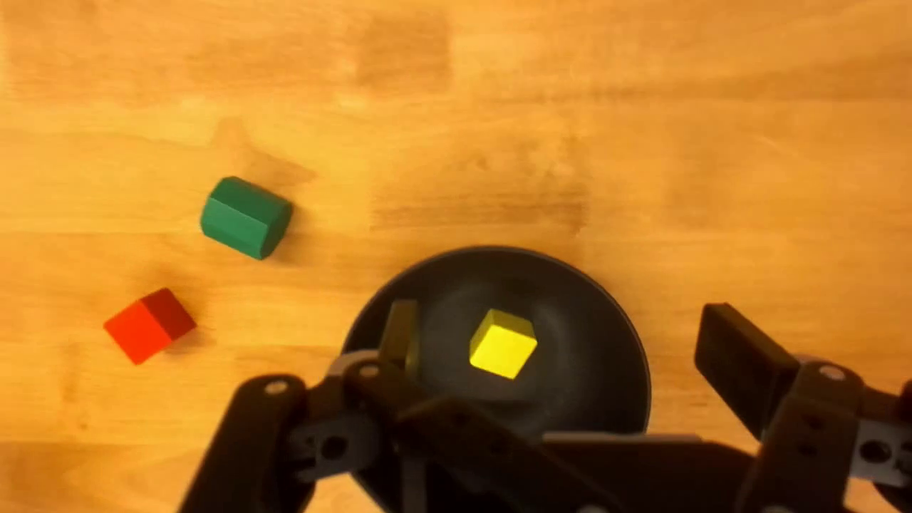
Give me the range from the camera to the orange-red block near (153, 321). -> 12.7 in
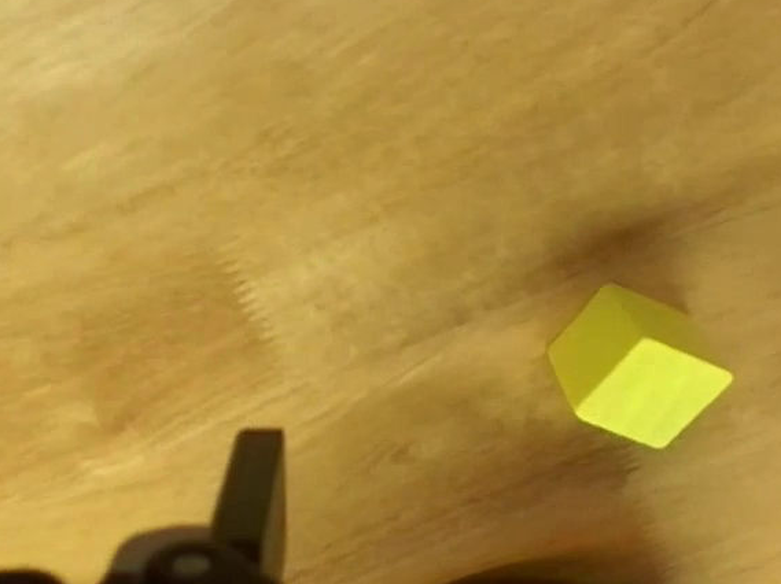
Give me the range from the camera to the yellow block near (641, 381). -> 10.5 in
